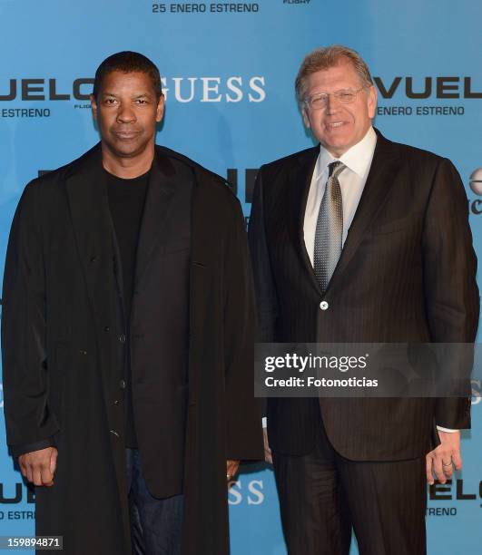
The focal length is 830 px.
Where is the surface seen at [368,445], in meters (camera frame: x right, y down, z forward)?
(0.42, 0.55, 2.72)

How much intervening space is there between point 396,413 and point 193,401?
672 millimetres

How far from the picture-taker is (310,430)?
9.12 ft

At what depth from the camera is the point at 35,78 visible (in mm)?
3654

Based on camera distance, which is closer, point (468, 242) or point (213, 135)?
point (468, 242)

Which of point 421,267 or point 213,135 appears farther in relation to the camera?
point 213,135

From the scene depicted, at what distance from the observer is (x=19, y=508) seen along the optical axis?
3781 mm

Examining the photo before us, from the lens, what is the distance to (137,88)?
2740 mm

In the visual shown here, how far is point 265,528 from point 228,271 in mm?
1548

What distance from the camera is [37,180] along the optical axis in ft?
9.32

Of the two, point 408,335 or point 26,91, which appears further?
point 26,91

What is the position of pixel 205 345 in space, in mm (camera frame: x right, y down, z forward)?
(-117, 223, 2752)

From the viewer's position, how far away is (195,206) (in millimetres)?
2793

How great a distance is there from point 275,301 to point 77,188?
793mm

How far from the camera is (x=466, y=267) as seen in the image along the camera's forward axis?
2.72 m

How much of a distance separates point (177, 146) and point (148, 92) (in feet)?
3.05

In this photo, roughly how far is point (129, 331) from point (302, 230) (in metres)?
0.67

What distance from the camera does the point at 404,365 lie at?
109 inches

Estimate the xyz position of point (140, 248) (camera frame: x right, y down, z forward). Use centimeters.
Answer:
(-32, -9, 267)

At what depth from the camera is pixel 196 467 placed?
2.75 meters

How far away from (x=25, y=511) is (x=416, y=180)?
2332 millimetres
